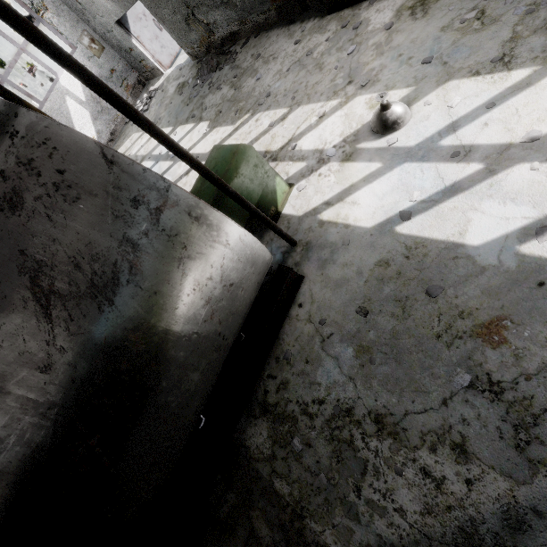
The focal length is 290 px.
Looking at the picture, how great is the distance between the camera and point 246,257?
3050mm

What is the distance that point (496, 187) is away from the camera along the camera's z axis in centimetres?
325

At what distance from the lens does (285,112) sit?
20.3 feet

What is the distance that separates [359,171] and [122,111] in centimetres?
330

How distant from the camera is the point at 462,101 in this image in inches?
152

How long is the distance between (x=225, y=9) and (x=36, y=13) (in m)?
8.05

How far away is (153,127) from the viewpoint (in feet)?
9.03

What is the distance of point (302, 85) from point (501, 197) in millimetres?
4826

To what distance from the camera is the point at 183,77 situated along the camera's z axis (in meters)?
10.9

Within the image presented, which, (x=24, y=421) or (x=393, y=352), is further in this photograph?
(x=393, y=352)

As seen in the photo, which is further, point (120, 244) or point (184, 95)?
point (184, 95)

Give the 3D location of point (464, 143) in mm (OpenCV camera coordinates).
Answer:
(2458, -1676, 3647)

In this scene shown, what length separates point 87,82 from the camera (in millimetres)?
2346

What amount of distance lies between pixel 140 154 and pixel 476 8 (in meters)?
10.3

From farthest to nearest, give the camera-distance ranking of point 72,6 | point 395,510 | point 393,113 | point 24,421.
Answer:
point 72,6 → point 393,113 → point 395,510 → point 24,421

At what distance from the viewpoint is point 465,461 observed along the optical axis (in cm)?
261

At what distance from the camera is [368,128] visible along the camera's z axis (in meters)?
4.67

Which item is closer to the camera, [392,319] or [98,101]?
[392,319]

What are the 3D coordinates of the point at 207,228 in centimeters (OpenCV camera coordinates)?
(-60, -40, 259)

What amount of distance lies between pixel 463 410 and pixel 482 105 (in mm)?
3729

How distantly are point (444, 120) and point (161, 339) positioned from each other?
4.53m

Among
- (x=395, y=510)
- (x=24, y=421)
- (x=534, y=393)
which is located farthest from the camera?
(x=395, y=510)

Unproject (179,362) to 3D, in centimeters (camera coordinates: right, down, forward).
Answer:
(-90, 86, 276)
